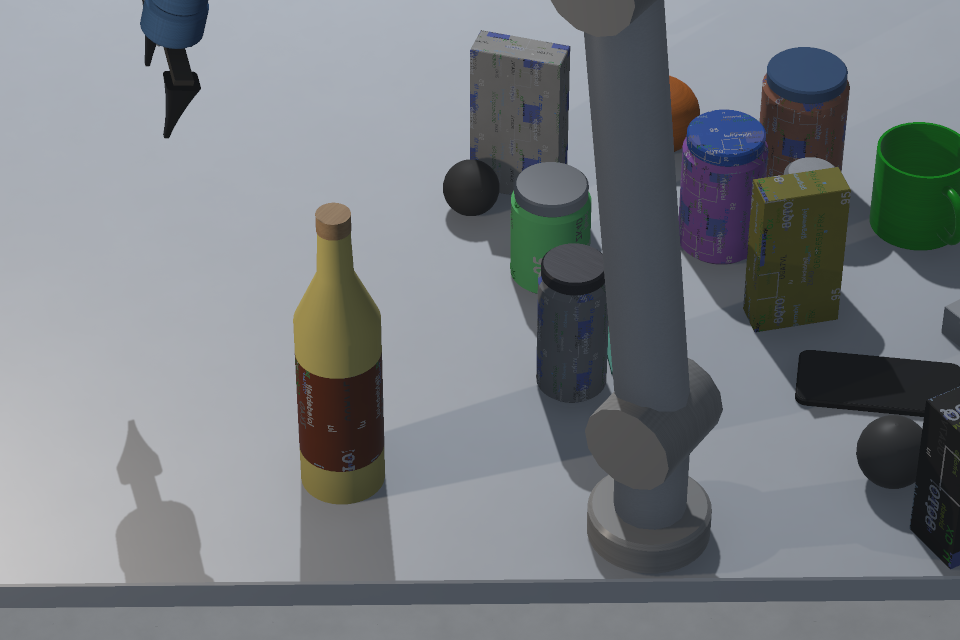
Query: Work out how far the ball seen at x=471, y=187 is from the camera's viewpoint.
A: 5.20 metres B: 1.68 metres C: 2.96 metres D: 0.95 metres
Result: C
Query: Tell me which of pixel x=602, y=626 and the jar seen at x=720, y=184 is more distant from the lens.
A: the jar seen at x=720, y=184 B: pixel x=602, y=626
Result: B
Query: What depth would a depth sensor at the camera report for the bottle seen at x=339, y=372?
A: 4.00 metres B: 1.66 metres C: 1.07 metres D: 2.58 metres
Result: D
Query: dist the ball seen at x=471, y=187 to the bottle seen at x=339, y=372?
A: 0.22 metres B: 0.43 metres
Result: B
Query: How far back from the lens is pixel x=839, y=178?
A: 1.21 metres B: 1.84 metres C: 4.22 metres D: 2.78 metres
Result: D
